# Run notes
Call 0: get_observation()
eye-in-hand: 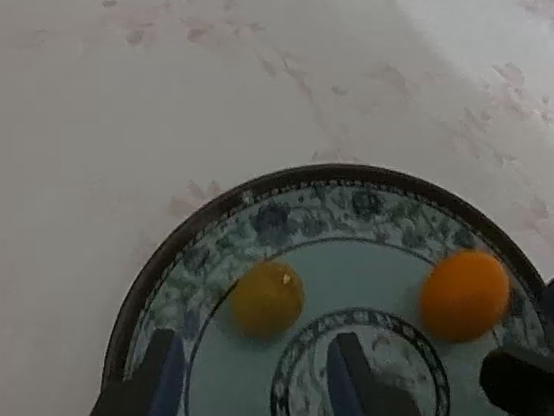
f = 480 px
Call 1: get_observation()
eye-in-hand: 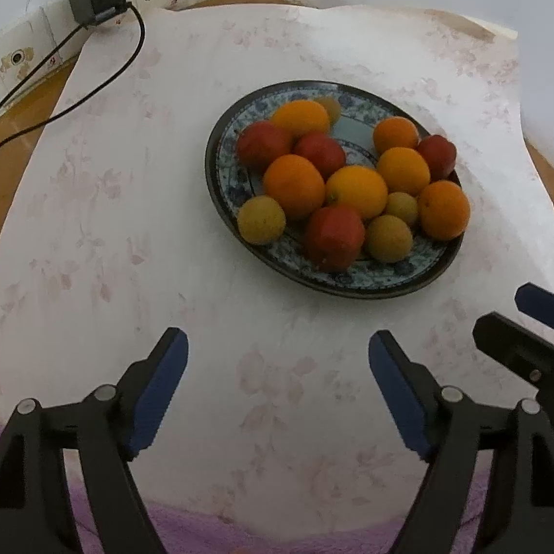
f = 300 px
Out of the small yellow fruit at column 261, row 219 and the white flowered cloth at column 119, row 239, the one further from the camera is the white flowered cloth.
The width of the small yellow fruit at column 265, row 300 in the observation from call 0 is 28 millimetres.
